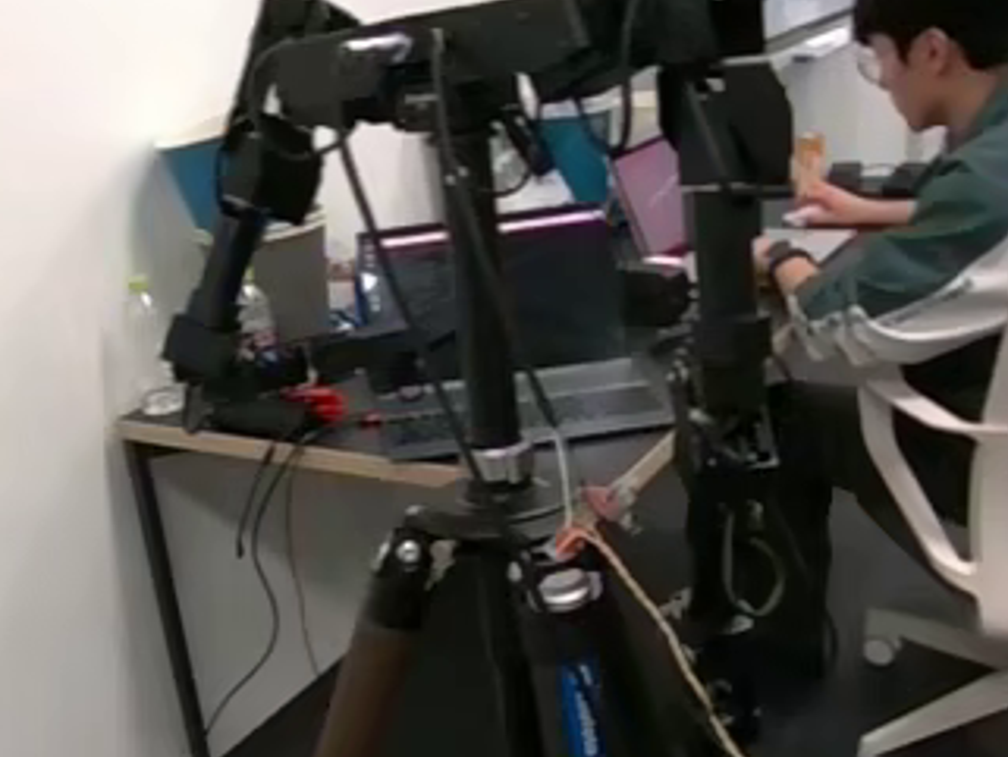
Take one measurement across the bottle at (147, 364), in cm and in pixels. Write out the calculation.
Physical size ≈ 18.6 cm
Endpoints: (126, 296), (163, 416)
Size in the image = √((163 - 126)² + (416 - 296)²) = 126 px
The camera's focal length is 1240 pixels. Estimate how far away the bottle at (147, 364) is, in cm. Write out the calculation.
Depth = focal length · physical size / size in the image = 1240 · 18.6 / 126 = 183.0 cm
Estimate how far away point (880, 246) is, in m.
1.676
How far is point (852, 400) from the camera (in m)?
1.866
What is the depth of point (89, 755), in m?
1.892
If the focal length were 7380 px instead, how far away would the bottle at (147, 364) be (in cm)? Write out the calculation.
Depth = focal length · physical size / size in the image = 7380 · 18.6 / 126 = 1089.4 cm
